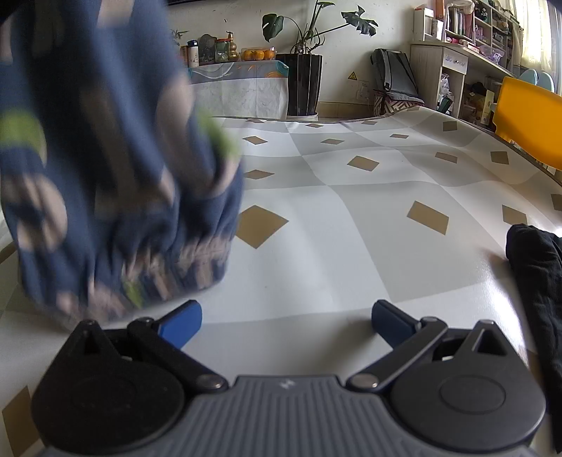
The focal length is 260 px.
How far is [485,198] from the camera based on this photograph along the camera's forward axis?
298 millimetres

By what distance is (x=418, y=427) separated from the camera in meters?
0.037

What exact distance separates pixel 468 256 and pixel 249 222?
7.92 inches

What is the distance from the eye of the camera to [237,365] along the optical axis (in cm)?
12.8

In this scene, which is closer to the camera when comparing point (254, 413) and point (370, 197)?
point (254, 413)

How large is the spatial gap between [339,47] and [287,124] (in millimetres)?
1335

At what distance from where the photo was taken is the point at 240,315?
154mm

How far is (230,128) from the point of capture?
58.9 cm

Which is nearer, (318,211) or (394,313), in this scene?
(394,313)

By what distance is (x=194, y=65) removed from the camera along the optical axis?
51.45 inches

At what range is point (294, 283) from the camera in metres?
0.174

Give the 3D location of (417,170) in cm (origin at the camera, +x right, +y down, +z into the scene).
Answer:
(20.6, -11.5, 36.8)

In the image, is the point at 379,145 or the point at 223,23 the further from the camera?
the point at 223,23

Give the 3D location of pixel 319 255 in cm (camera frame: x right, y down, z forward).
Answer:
(2.4, 0.9, 19.5)

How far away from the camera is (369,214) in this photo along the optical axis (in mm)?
241

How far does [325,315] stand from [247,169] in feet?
1.045

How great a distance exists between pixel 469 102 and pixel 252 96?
188.9 cm
